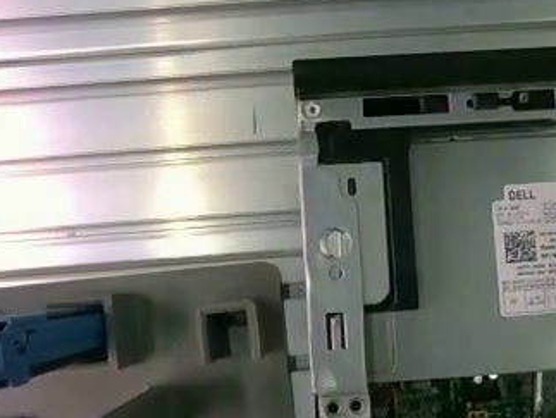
the point at (x=176, y=59) camera distance (mm): 395
depth reading for the point at (x=429, y=307) (mm): 214
range to the point at (x=393, y=300) (mm): 206
the point at (x=171, y=172) distance from viewpoint (mm): 389
the point at (x=405, y=159) distance from viewpoint (mm): 210
measured distance the point at (x=429, y=307) to the point at (x=176, y=59) (mm): 239
